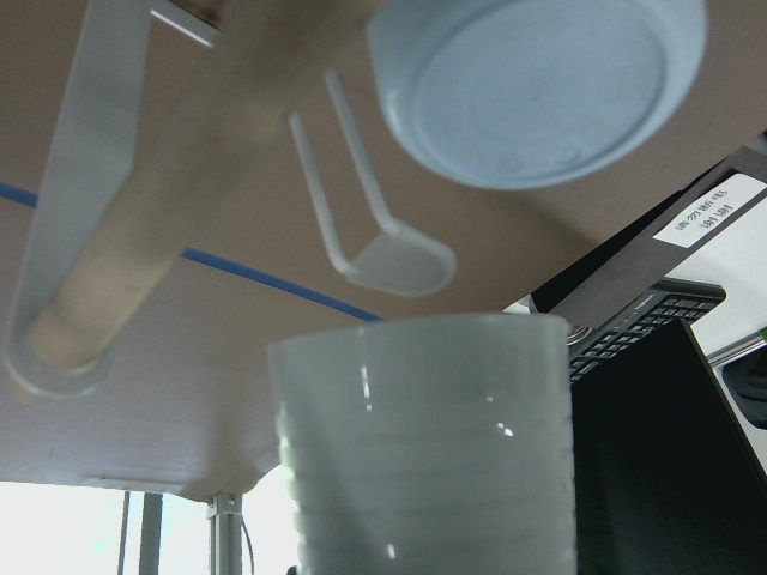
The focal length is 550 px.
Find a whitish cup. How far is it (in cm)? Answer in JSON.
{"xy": [420, 442], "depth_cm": 9.5}
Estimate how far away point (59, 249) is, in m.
0.125
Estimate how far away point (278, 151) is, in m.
0.289
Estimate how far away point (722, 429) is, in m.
0.399
